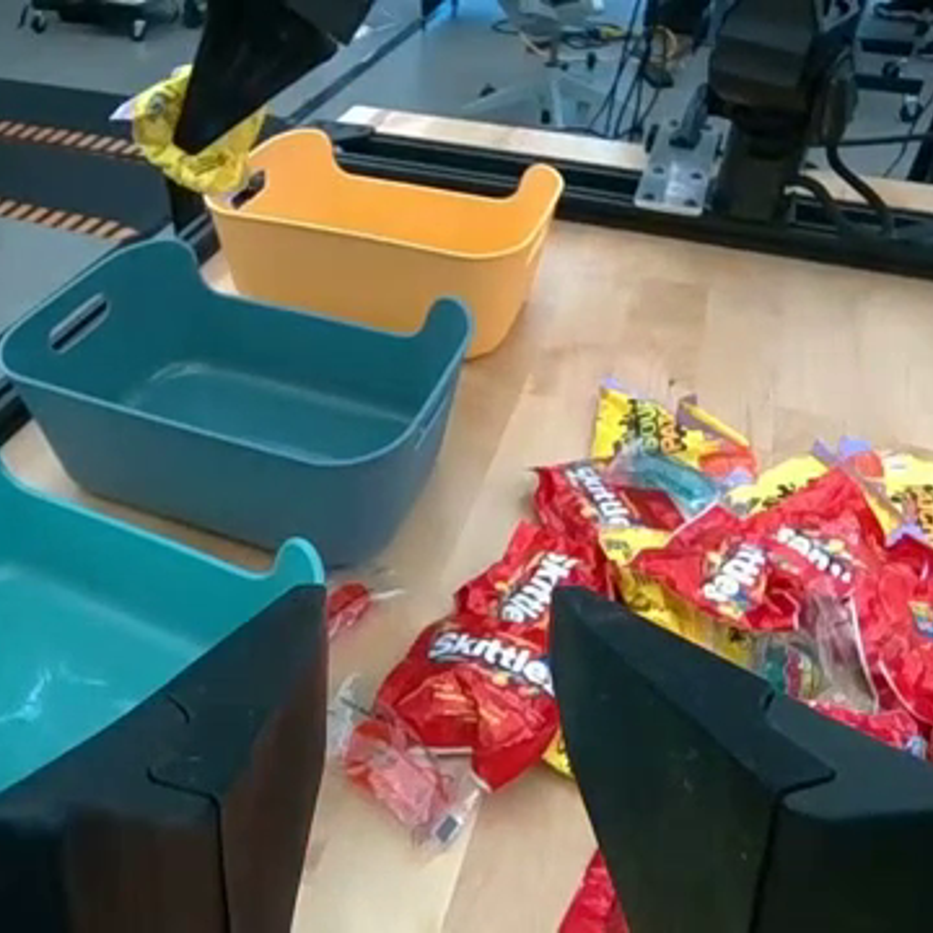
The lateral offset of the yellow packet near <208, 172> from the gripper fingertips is 0.080 m to the left.
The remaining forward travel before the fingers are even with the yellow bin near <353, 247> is 0.390 m.
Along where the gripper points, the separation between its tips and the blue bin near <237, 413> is 0.359 m.
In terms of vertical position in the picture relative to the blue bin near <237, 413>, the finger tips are further down.
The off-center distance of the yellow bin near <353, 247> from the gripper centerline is 0.026 m to the left.
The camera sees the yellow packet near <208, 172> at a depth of 0.339 m.
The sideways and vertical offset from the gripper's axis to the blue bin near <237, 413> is 0.092 m to the left and 0.073 m down.
